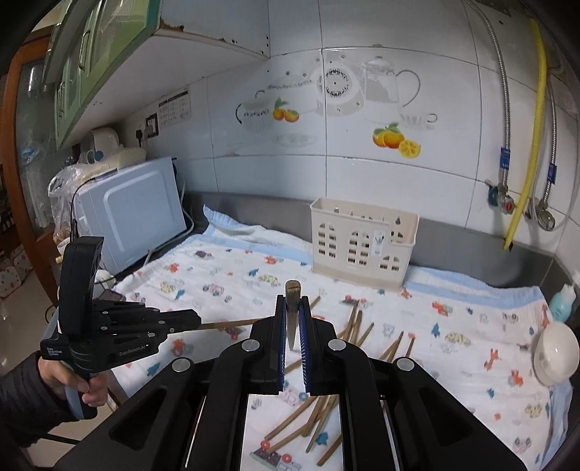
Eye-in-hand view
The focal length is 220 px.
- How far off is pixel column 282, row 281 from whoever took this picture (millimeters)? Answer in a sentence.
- Pixel column 282, row 281 sits 443 millimeters from the camera.
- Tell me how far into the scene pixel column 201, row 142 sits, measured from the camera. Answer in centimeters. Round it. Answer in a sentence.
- Relative to the camera, pixel column 201, row 142 sits at a depth of 57 centimeters.
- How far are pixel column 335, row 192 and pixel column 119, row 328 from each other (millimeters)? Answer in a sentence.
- Between pixel column 335, row 192 and pixel column 119, row 328, the distance is 466 millimeters.
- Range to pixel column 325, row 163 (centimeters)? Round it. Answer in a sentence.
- From where the picture was taken, pixel column 325, row 163 is about 46 centimeters away.
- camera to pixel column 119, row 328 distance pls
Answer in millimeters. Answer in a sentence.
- Looking through the camera, pixel column 119, row 328 is about 154 millimeters away.
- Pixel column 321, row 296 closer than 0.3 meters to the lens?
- No
